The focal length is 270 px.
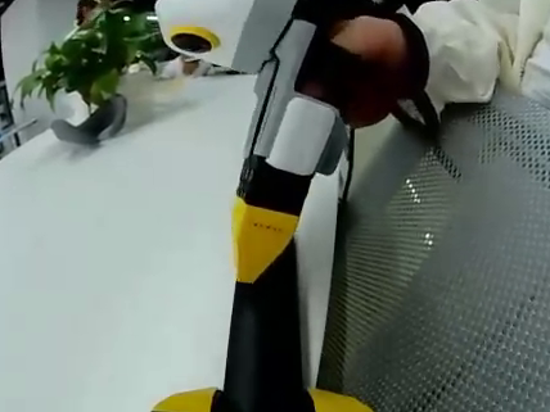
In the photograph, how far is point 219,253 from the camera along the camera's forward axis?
194mm

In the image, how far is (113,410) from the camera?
9.1 cm

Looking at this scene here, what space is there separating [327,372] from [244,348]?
47 millimetres

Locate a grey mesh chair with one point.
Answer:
[483, 335]

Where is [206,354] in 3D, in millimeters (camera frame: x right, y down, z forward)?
(-37, 79, 126)

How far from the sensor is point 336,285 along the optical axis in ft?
0.590

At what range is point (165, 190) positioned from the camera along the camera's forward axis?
10.91 inches

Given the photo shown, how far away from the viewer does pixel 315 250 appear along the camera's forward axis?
0.197 m

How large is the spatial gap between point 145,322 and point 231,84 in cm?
105.5

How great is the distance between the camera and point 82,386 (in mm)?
98

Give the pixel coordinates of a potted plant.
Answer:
(91, 45)

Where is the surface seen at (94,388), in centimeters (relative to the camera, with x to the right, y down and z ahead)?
(-10.1, 9.5, 10.0)

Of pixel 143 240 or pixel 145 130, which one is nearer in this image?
pixel 143 240

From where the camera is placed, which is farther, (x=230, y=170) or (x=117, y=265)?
(x=230, y=170)

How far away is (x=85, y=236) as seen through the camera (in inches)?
8.36

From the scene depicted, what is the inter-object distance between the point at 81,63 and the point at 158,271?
534 mm

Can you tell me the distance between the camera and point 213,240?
0.207m

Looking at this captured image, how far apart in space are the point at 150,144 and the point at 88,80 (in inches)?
10.40

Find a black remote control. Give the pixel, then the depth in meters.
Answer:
(257, 348), 0.115 meters

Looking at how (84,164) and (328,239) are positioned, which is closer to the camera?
(328,239)

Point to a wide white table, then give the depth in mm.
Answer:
(35,284), 159 mm
